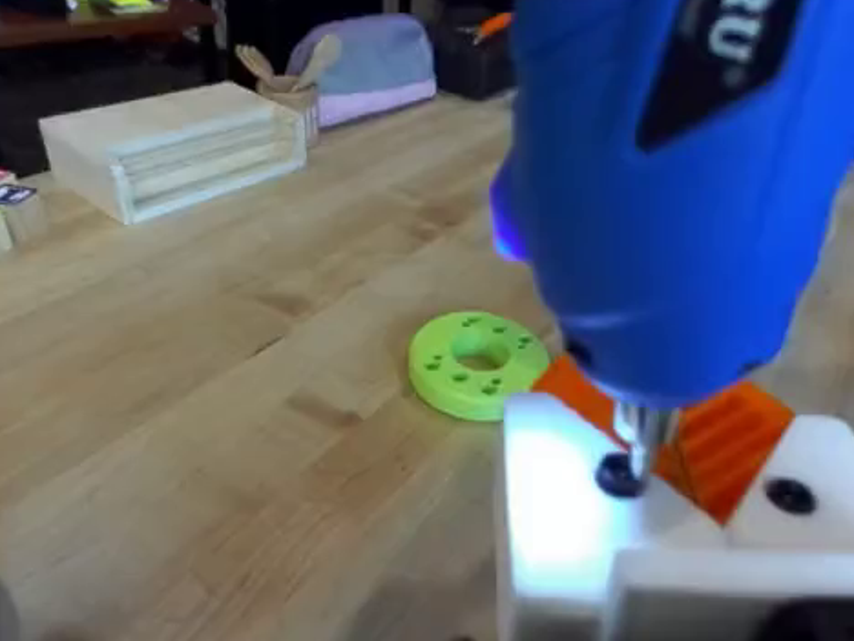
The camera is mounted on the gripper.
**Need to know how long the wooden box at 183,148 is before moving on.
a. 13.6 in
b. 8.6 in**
b. 8.6 in

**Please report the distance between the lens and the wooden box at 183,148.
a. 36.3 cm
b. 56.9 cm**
b. 56.9 cm

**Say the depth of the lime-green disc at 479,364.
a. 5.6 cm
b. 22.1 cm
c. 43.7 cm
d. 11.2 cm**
c. 43.7 cm

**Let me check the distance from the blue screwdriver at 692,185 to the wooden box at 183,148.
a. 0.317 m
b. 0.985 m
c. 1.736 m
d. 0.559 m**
d. 0.559 m

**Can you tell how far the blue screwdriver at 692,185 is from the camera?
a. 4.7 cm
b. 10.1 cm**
b. 10.1 cm

